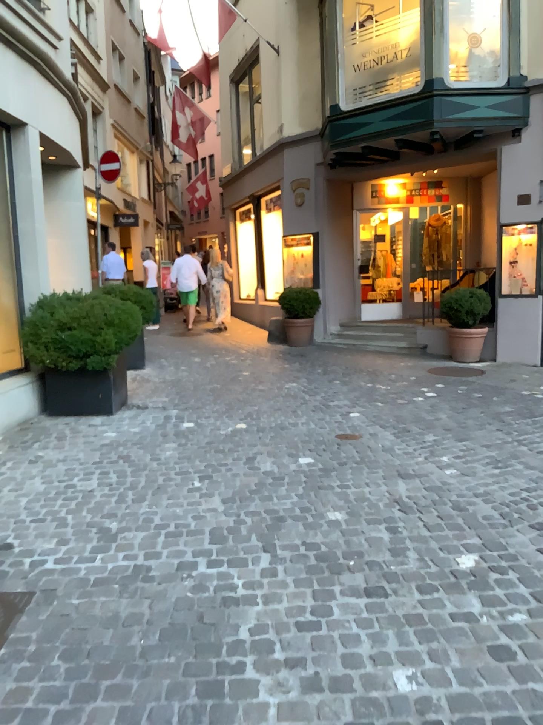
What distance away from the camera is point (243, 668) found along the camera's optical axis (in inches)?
79.4

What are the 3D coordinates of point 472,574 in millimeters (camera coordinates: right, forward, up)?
(867, 2604, -944)

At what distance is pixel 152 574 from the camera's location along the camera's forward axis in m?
2.63

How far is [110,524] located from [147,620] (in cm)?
95

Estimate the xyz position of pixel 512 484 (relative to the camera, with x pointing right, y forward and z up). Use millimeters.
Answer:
(1466, 3682, -786)

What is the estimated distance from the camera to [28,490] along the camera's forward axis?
3668mm

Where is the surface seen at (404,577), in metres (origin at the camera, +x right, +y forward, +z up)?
(0.57, 2.58, -0.95)

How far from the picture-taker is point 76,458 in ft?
13.8

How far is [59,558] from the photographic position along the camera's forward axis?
2811 millimetres

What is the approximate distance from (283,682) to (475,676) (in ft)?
2.04

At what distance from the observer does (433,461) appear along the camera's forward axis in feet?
13.5

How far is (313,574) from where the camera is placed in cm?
261

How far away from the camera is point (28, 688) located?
1.92 meters

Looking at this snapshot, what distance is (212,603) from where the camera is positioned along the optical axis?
7.89 feet

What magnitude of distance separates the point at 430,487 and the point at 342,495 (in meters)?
0.56

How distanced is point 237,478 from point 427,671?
6.54 ft
